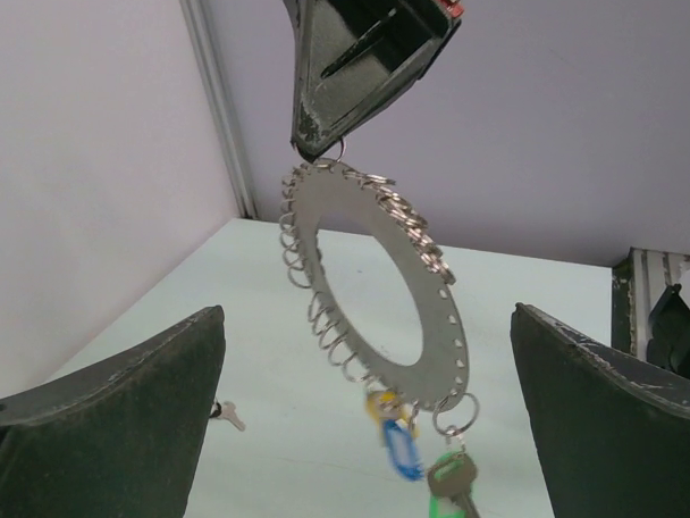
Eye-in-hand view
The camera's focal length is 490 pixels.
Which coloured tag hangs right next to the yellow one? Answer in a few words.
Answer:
The blue tag
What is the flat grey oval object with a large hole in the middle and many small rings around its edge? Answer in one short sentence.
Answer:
It is a metal key holder with rings around its rim.
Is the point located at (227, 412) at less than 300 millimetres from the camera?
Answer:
no
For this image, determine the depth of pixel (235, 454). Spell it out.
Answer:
five hundred forty-seven millimetres
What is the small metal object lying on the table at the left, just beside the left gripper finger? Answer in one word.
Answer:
Key
